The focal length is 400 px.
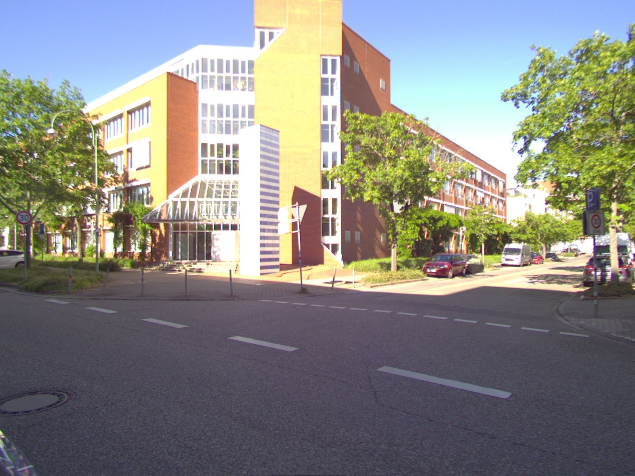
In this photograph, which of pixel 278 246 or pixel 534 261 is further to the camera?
pixel 534 261

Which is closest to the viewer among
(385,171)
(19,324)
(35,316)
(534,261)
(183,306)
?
(19,324)

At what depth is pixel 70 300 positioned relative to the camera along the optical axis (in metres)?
12.7

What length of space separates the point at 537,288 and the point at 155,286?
1706 centimetres

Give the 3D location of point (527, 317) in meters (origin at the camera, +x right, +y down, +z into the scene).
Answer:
(5.22, 1.93, 9.98)

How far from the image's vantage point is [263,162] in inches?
892

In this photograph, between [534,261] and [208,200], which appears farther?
[534,261]

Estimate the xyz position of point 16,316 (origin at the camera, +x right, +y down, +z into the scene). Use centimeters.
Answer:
(-705, 180, 909)

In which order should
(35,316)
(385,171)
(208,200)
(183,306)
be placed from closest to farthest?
(35,316), (183,306), (385,171), (208,200)

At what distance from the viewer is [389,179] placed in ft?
61.5

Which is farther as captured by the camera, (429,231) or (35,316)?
(429,231)

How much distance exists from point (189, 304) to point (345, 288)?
25.6 feet

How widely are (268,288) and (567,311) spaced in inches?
421

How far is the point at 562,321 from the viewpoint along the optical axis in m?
9.72

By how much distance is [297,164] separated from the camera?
92.8 feet

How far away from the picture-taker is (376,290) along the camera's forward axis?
17.5 metres

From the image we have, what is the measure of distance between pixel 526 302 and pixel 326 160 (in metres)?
20.9

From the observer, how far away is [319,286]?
59.1ft

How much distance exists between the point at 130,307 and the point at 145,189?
24660mm

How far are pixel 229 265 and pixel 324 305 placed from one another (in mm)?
17644

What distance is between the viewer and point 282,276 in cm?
2210

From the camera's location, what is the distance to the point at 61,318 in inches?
360

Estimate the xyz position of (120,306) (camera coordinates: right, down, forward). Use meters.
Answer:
(-5.61, 1.90, 11.14)
